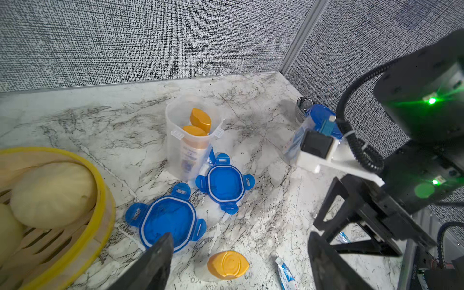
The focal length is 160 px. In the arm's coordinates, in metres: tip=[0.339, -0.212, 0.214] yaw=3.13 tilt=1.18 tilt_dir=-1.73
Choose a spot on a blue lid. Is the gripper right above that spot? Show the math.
Blue lid: at (170, 215)
Where the gripper would land: (190, 269)
Error right in the image ≈ -0.045 m
Error up in the image ≈ 0.067 m
Image right, in the arm's axes = (cos(yaw), sin(yaw)) = (cos(3.13), sin(3.13)) = (-1.000, 0.012)
Image up, in the arm's axes = (-sin(yaw), cos(yaw)) = (-0.012, -1.000)
Move = error right * image right + error up * image up = -0.045 * (-1.000, 0.012) + 0.067 * (-0.012, -1.000) = (0.044, -0.068) m
New position = tip + move = (0.339, -0.212) + (0.044, -0.068) = (0.383, -0.280) m
Length of the move = sqrt(0.044^2 + (-0.068)^2) = 0.081 m
Lined up (within 0.02 m)? 0.081 >= 0.02, so no
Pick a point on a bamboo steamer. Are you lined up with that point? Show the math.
Bamboo steamer: at (55, 254)
Where the gripper would land: (190, 269)
Error right in the image ≈ -0.157 m
Error up in the image ≈ 0.008 m
Image right, in the arm's axes = (cos(yaw), sin(yaw)) = (cos(3.13), sin(3.13)) = (-1.000, 0.012)
Image up, in the arm's axes = (-sin(yaw), cos(yaw)) = (-0.012, -1.000)
Move = error right * image right + error up * image up = -0.157 * (-1.000, 0.012) + 0.008 * (-0.012, -1.000) = (0.157, -0.010) m
New position = tip + move = (0.339, -0.212) + (0.157, -0.010) = (0.496, -0.222) m
Length of the move = sqrt(0.157^2 + (-0.010)^2) = 0.157 m
Lined up (within 0.02 m)? 0.157 >= 0.02, so no
